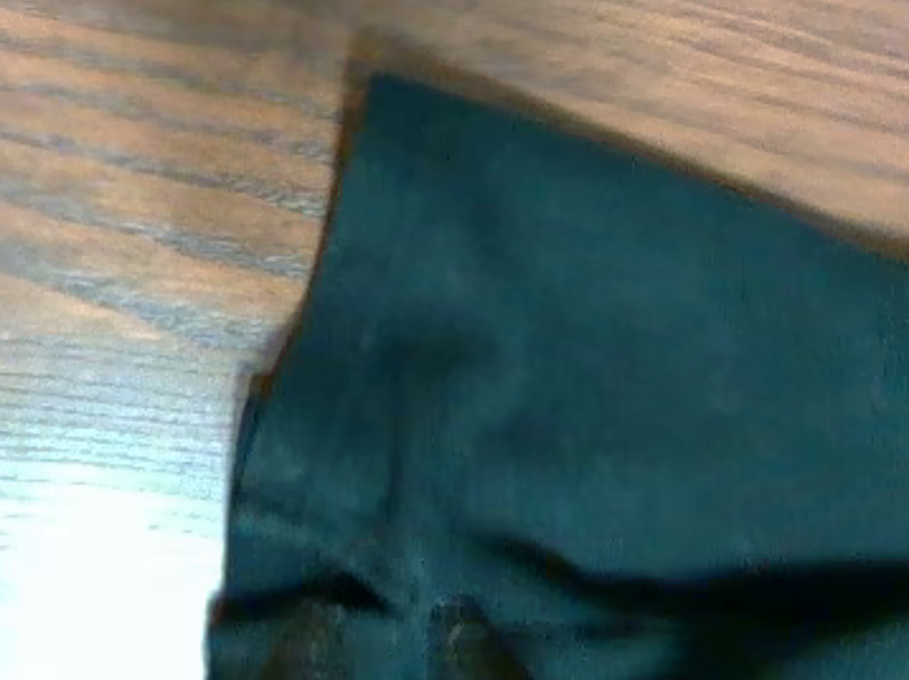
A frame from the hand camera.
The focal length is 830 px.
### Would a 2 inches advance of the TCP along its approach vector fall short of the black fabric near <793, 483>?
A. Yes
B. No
A

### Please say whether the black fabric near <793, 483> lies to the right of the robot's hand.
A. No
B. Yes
B

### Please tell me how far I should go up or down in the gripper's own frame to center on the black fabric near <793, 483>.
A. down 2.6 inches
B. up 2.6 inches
A

